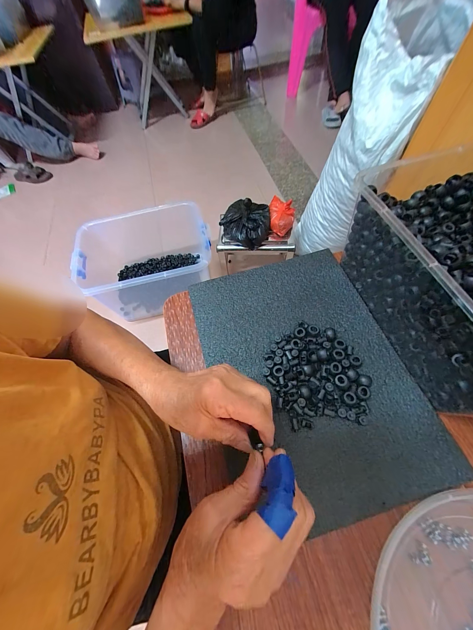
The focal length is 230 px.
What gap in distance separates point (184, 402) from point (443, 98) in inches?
26.41

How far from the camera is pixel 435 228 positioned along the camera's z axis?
0.300 meters

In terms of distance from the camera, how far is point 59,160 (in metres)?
1.553

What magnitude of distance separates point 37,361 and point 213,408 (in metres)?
0.171

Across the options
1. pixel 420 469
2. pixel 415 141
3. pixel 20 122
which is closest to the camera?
pixel 420 469

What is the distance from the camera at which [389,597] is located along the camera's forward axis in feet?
0.687

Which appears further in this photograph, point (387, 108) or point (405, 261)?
point (387, 108)

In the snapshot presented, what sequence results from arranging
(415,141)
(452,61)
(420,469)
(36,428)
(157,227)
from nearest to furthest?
(36,428) → (420,469) → (452,61) → (415,141) → (157,227)

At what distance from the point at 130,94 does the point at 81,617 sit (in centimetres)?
288.2

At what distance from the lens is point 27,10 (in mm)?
1307

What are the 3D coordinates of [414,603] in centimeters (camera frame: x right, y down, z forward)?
(16.1, 26.1, 20.8)

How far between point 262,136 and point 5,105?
1.618 meters

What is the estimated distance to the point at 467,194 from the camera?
0.997 feet

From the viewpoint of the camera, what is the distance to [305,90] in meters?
2.021

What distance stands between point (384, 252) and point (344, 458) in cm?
24.3

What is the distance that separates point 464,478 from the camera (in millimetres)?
238

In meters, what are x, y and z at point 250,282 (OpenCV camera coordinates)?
(0.022, -0.052, 0.373)

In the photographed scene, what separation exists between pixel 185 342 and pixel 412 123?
0.631 metres

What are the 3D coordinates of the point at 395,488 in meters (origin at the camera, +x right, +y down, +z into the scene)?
(0.166, 0.182, 0.240)

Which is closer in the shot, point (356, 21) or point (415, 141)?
point (415, 141)

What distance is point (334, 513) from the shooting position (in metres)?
0.233

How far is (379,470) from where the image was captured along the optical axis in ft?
0.817

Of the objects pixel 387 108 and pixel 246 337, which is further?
pixel 387 108
